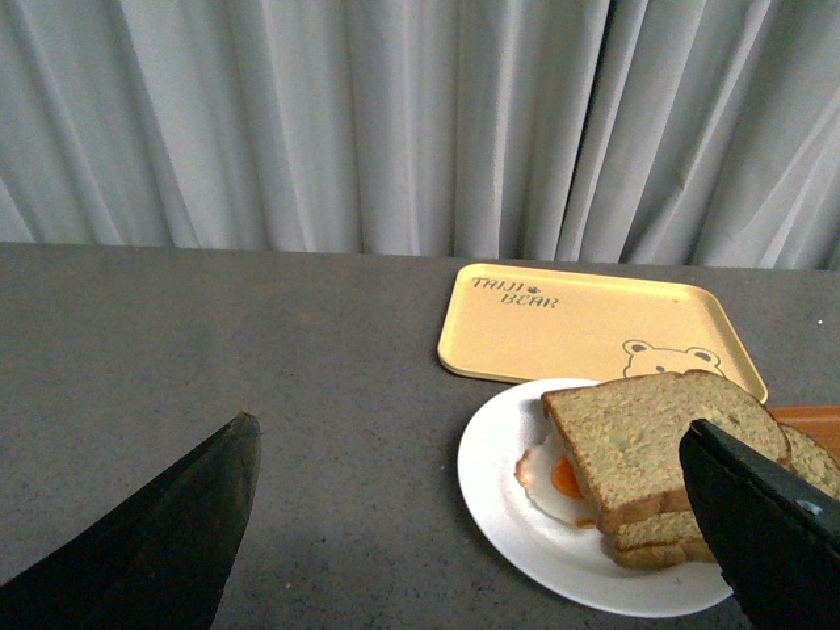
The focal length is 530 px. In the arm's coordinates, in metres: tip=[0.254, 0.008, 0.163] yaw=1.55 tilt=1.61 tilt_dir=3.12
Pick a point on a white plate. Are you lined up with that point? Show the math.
White plate: at (505, 504)
Going straight down, the gripper lands: below the image
Error right in the image ≈ 0.059 m
Error up in the image ≈ 0.187 m
Image right, in the arm's axes = (cos(yaw), sin(yaw)) = (cos(1.55), sin(1.55)) = (0.021, 1.000)
Image up, in the arm's axes = (-sin(yaw), cos(yaw)) = (-1.000, 0.021)
Move = error right × image right + error up × image up = 0.059 × (0.021, 1.000) + 0.187 × (-1.000, 0.021) = (-0.186, 0.063) m
New position = tip + move = (0.254, 0.008) + (-0.186, 0.063) = (0.068, 0.071) m
Length of the move = √((-0.186)² + 0.063²) = 0.196 m
Lined up (within 0.02 m)? 0.196 ≥ 0.02, so no
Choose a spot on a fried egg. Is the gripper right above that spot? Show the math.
Fried egg: at (551, 479)
Going straight down, the gripper lands: below the image
Error right in the image ≈ 0.097 m
Error up in the image ≈ 0.209 m
Image right, in the arm's axes = (cos(yaw), sin(yaw)) = (cos(1.55), sin(1.55)) = (0.021, 1.000)
Image up, in the arm's axes = (-sin(yaw), cos(yaw)) = (-1.000, 0.021)
Move = error right × image right + error up × image up = 0.097 × (0.021, 1.000) + 0.209 × (-1.000, 0.021) = (-0.207, 0.101) m
New position = tip + move = (0.254, 0.008) + (-0.207, 0.101) = (0.047, 0.109) m
Length of the move = √((-0.207)² + 0.101²) = 0.230 m
Lined up (within 0.02 m)? 0.230 ≥ 0.02, so no
